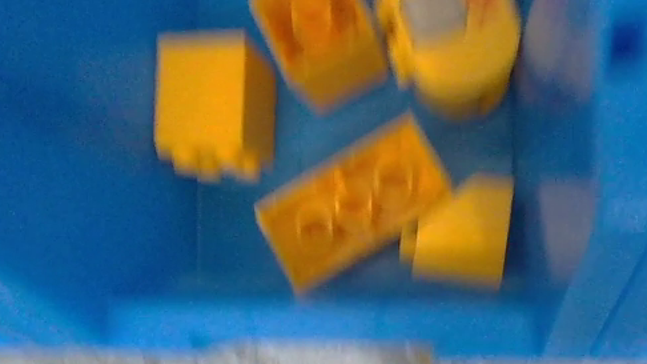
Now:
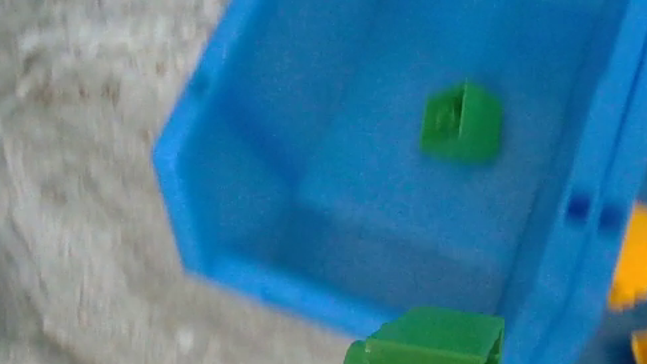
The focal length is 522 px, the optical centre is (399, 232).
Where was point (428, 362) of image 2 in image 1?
moved
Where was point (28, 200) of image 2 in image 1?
out of view
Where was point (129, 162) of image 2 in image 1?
out of view
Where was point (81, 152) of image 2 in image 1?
out of view
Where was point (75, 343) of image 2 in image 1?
out of view
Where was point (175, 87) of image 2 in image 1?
out of view
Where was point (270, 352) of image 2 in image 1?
out of view
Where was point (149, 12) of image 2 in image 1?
out of view
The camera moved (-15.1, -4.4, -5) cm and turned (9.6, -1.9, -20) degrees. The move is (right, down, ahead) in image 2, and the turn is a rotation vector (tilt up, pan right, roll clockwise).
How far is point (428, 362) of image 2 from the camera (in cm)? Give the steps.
Match in image 1: it moved, so can't triangulate
Depth by eye ≈ 7.9 cm
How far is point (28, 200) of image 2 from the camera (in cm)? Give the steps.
Match in image 1: out of view, so can't triangulate
Depth by eye ≈ 31.2 cm
